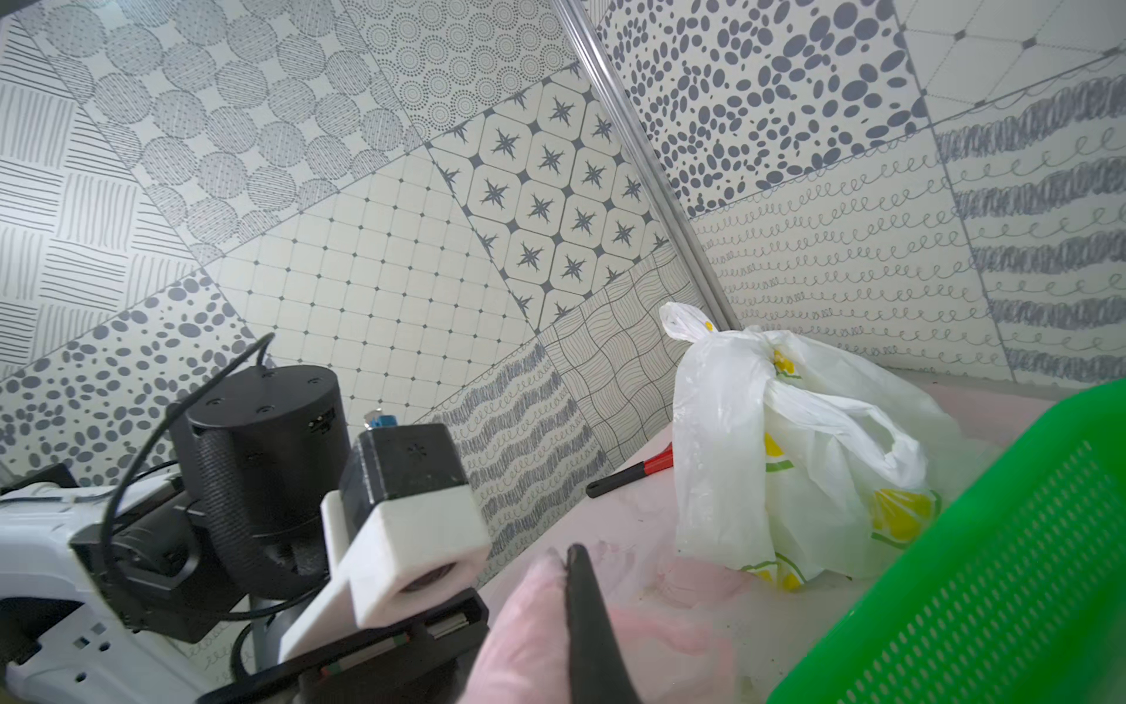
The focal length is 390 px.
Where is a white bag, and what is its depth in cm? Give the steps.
Location: (823, 458)
Edges: (763, 576), (839, 349)
Apparent size = √((839 - 763)² + (576 - 349)²) = 239 px
Actual size ≈ 20.4 cm
Distance = focal length · actual size / apparent size = 390 · 20.4 / 239 = 33.3 cm
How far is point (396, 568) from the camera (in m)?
0.098
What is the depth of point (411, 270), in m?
0.621
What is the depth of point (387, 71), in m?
0.596
